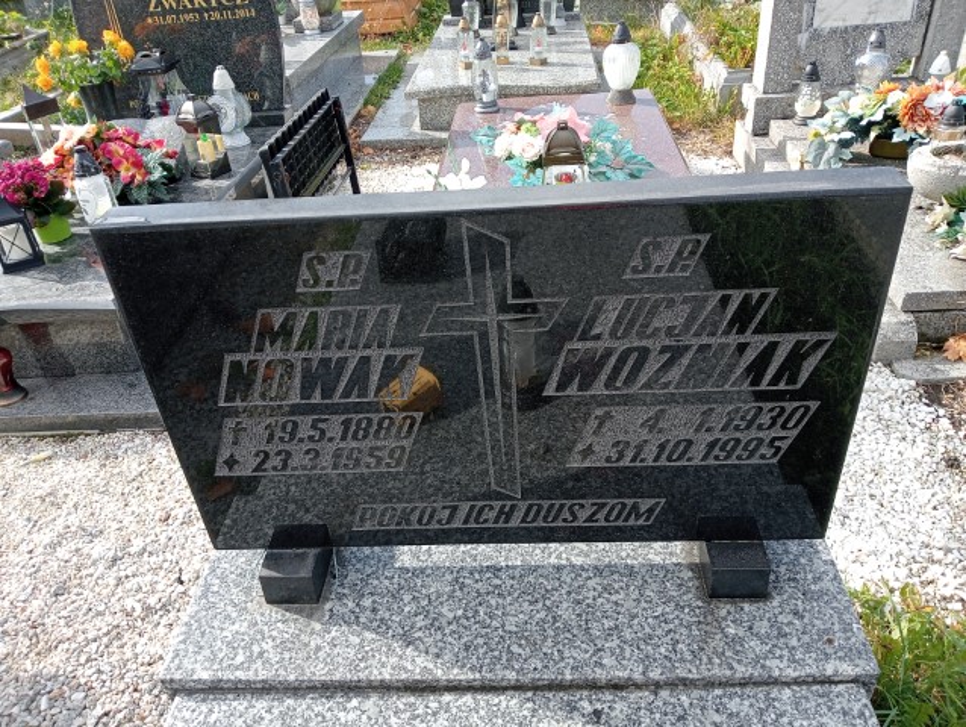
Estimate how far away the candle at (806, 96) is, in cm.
308.3
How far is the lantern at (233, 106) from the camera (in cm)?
338.5
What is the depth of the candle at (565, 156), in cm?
249.9
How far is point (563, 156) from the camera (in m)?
2.427
